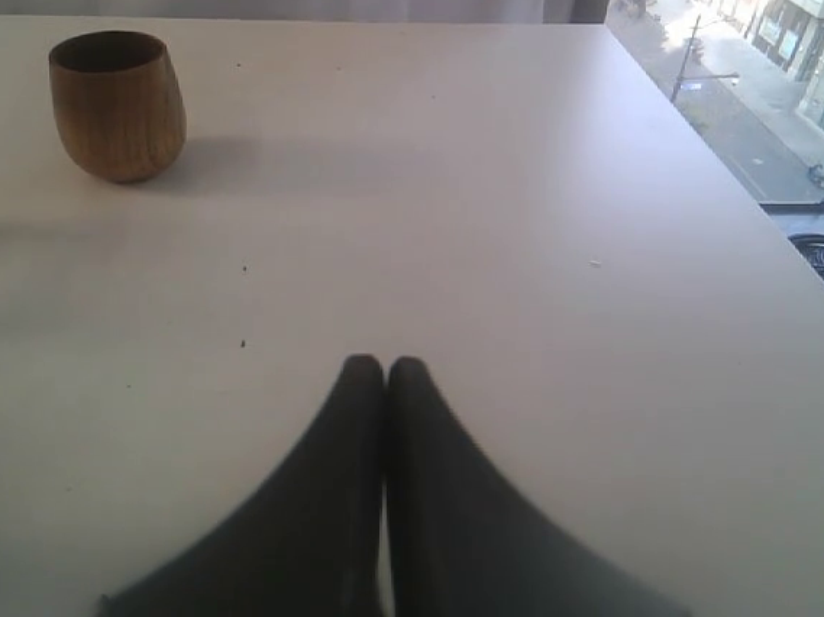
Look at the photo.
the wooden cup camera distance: 0.42 m
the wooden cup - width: 0.08 m
